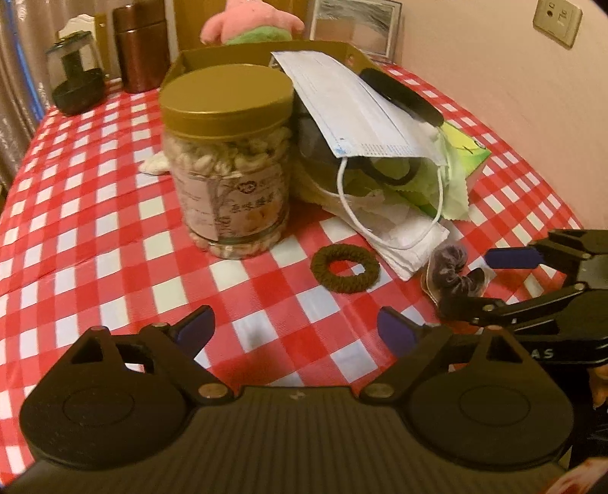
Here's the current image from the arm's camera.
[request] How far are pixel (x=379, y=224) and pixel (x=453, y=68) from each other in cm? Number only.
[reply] 48.7
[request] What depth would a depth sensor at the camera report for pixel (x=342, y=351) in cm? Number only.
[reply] 19.5
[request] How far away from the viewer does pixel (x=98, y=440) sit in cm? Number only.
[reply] 3.6
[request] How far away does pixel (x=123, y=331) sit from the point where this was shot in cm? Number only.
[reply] 18.9
